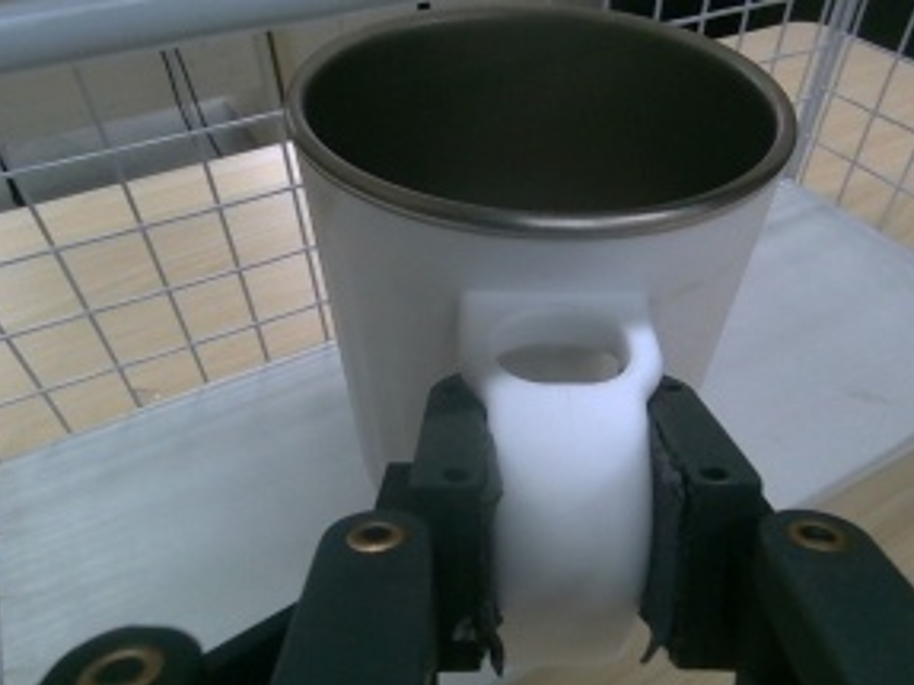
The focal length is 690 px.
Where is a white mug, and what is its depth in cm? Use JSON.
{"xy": [546, 148], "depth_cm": 18.6}
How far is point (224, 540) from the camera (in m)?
0.221
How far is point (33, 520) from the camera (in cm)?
22.6
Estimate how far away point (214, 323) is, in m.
0.309
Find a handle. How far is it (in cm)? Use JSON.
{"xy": [558, 352], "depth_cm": 10.4}
